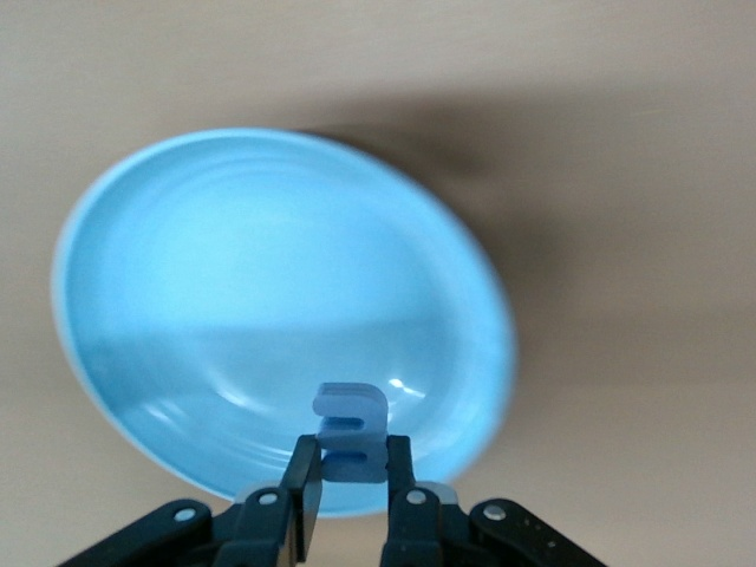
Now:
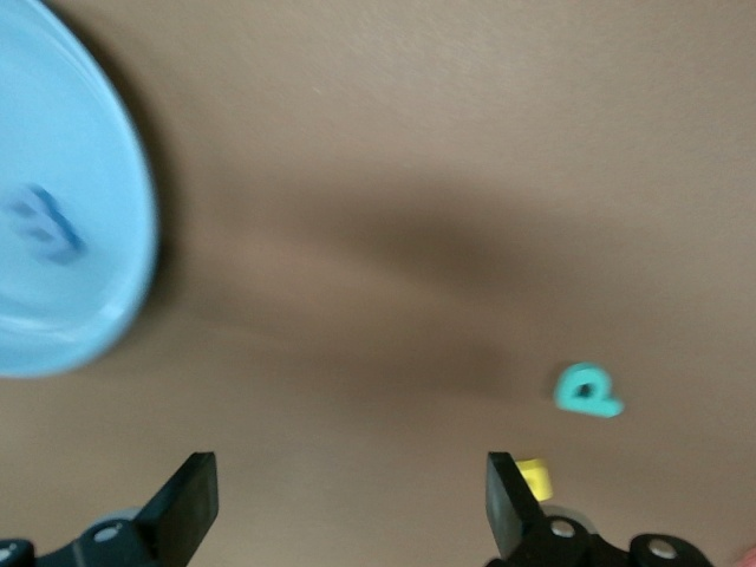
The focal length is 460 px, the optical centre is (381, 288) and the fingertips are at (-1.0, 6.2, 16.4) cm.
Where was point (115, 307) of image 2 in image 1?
[468, 404]
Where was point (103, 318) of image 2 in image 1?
[455, 421]
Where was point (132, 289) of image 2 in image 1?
[490, 376]
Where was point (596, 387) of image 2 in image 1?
out of view
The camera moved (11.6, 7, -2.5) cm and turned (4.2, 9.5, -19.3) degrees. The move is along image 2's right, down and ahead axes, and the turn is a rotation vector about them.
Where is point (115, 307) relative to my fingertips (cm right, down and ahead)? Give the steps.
Same point in image 1: (468, 404)
Lens distortion: small
Corrected for the turn = (468, 404) rotated by (-4.2, -9.5, 19.3) degrees = (344, 449)
Disparity in x = 344 − 115 = 229 px
Pixels from centre = 344 − 381 = -37 px
Depth = (focal length × move right − pixels from centre × move ahead) / disparity = (460 × 11.6 − (-37) × (-2.5)) / 229 = (5336 − 92.5) / 229 = 5243.5 / 229 = 22.9 cm
Right of the camera ≈ -13.4 cm
Down from the camera ≈ 1.0 cm
From the fingertips = (right, down, depth) − fingertips = (-13.4, 1.0, 22.9) − (-1.0, 6.2, 16.4) = (-12.4, -5.2, 6.5) cm
Would closing now pinch that exact spot? no
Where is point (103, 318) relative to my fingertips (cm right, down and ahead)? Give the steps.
Same point in image 1: (455, 421)
Lens distortion: small
Corrected for the turn = (455, 421) rotated by (-4.2, -9.5, 19.3) degrees = (326, 462)
Disparity in x = 326 − 103 = 223 px
Pixels from centre = 326 − 381 = -55 px
Depth = (focal length × move right − pixels from centre × move ahead) / disparity = (460 × 11.6 − (-55) × (-2.5)) / 223 = (5336 − 137.5) / 223 = 5198.5 / 223 = 23.3 cm
Right of the camera ≈ -14.3 cm
Down from the camera ≈ 1.5 cm
From the fingertips = (right, down, depth) − fingertips = (-14.3, 1.5, 23.3) − (-1.0, 6.2, 16.4) = (-13.3, -4.7, 6.9) cm
Would closing now pinch that exact spot? no
